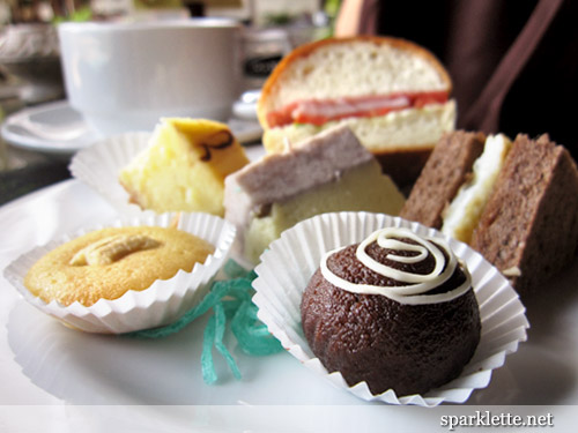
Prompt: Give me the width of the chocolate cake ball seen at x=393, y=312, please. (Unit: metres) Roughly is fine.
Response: 0.04 m

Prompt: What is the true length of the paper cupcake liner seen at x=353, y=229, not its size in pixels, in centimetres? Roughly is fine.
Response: 7 cm

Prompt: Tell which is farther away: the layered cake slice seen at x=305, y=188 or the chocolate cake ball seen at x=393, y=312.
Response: The layered cake slice

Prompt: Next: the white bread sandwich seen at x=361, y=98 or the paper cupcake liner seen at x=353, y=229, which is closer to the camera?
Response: The paper cupcake liner

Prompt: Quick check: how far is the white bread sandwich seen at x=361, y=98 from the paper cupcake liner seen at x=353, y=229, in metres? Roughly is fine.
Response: 0.09 m

